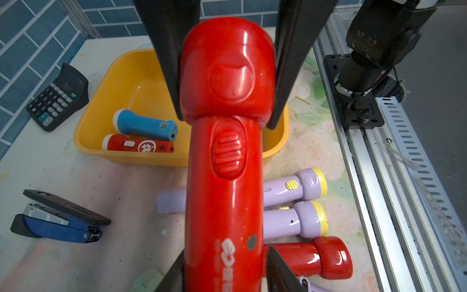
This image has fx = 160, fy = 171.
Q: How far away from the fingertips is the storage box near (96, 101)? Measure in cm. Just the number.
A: 35.0
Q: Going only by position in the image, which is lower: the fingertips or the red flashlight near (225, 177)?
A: the fingertips
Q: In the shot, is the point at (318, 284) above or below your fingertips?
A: below
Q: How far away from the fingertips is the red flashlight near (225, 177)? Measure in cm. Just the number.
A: 5.3
